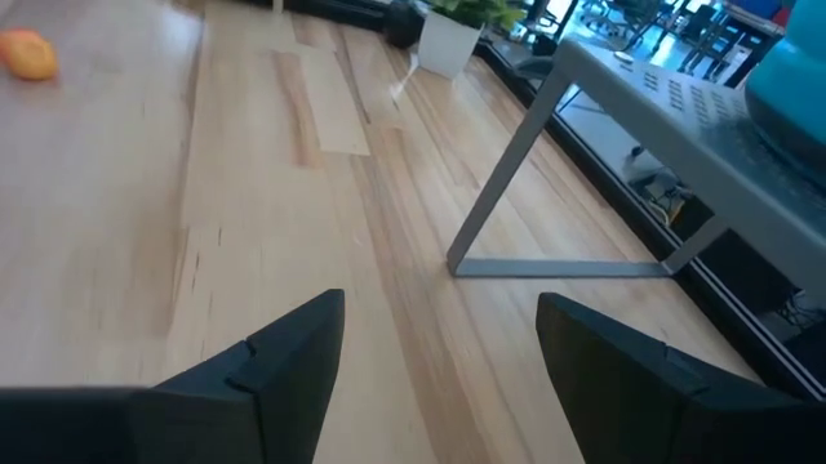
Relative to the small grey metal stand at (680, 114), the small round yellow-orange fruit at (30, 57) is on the left in the image.
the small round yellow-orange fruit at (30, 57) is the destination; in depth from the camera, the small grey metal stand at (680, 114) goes farther
